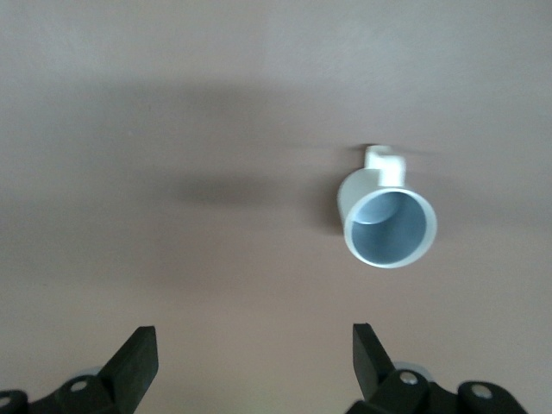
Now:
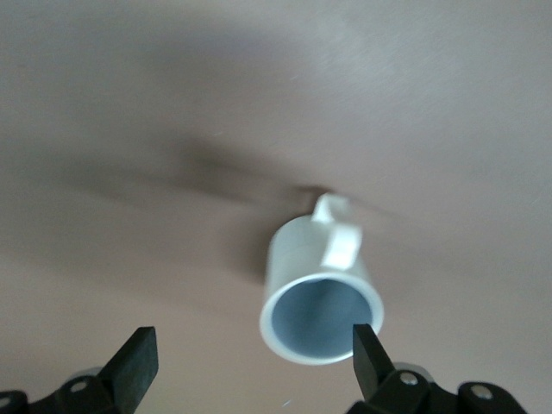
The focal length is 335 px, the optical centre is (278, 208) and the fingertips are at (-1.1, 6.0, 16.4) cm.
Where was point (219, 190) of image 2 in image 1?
[292, 164]
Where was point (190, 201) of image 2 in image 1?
[272, 177]
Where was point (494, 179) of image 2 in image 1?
[506, 106]
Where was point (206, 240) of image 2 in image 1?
[289, 205]
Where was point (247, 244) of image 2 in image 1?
[321, 202]
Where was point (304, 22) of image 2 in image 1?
[329, 30]
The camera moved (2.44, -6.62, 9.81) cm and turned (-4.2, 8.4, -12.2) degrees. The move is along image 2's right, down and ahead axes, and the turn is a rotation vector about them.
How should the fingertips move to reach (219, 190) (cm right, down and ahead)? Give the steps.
Same point in image 1: (292, 164)
Lens distortion: small
Corrected for the turn = (292, 164) rotated by (4.2, -8.4, 12.2) degrees = (255, 138)
Shift in y = 138 - 190 = -52 px
Pixels from centre = 138 - 208 = -70 px
Depth = (focal length × move down - pixels from centre × move ahead) / shift = (335 × (-6.62) - (-70) × 9.81) / (-52) = (-2217.7 - (-686.7)) / (-52) = -1531 / (-52) = 29.4 cm
Right of the camera = (x - centre x) × depth / focal length = (219 - 278) × 29.4 / 335 = -5.2 cm
Down from the camera = (y - centre y) × depth / focal length = (190 - 208) × 29.4 / 335 = -1.6 cm
Offset = (right, down, depth) - fingertips = (-5.2, -1.6, 29.4) - (-1.1, 6.0, 16.4) = (-4.1, -7.6, 13.0) cm
Would closing now pinch that exact spot? no
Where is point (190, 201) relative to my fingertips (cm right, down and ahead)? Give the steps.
Same point in image 1: (272, 177)
Lens distortion: small
Corrected for the turn = (272, 177) rotated by (4.2, -8.4, 12.2) degrees = (232, 146)
Shift in y = 146 - 201 = -55 px
Pixels from centre = 146 - 208 = -62 px
Depth = (focal length × move down - pixels from centre × move ahead) / shift = (335 × (-6.62) - (-62) × 9.81) / (-55) = (-2217.7 - (-608.22)) / (-55) = -1609.48 / (-55) = 29.3 cm
Right of the camera = (x - centre x) × depth / focal length = (190 - 278) × 29.3 / 335 = -7.7 cm
Down from the camera = (y - centre y) × depth / focal length = (201 - 208) × 29.3 / 335 = -0.6 cm
Offset = (right, down, depth) - fingertips = (-7.7, -0.6, 29.3) - (-1.1, 6.0, 16.4) = (-6.6, -6.6, 12.9) cm
Would closing now pinch that exact spot? no
